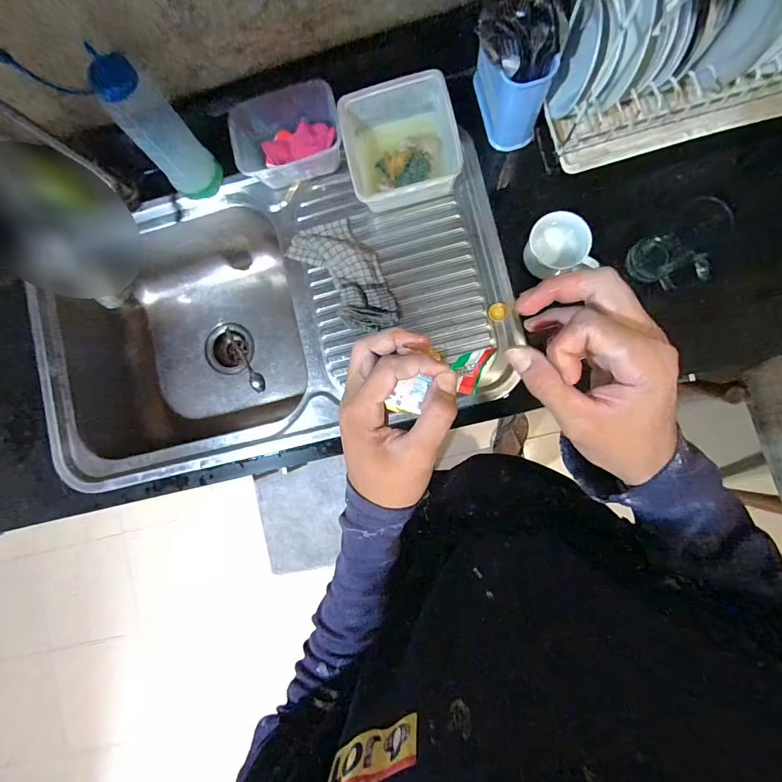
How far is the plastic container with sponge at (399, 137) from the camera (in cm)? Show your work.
Endpoints: (388, 81), (418, 203)
Real size ≈ 20.5 cm
Size in pixels = √((418 − 388)² + (203 − 81)²) = 126 px
Focal length ≈ 390 px
Depth = focal length × real size / size in pixels = 390 × 20.5 / 126 = 63.5 cm
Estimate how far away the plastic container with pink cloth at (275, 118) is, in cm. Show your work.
Endpoints: (232, 153), (338, 122)
Real size ≈ 18.5 cm
Size in pixels = √((338 − 232)² + (153 − 122)²) = 110 px
Depth = focal length × real size / size in pixels = 390 × 18.5 / 110 = 65.6 cm
